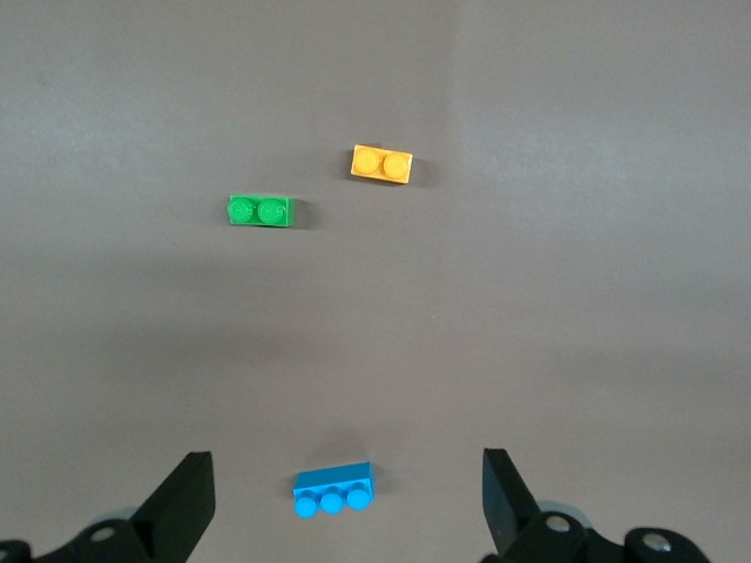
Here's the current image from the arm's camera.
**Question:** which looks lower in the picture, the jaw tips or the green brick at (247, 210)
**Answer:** The jaw tips.

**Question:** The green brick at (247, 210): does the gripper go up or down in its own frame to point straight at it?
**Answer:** Up.

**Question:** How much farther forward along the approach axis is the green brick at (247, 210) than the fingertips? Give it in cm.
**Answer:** 33 cm.

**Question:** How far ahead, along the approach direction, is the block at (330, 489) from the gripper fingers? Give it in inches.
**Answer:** 15 in.

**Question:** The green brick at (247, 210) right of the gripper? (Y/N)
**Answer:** N.

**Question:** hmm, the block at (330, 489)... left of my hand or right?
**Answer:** Left.

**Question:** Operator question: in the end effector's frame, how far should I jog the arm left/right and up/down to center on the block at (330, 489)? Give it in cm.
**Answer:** Left: 5 cm / down: 22 cm.

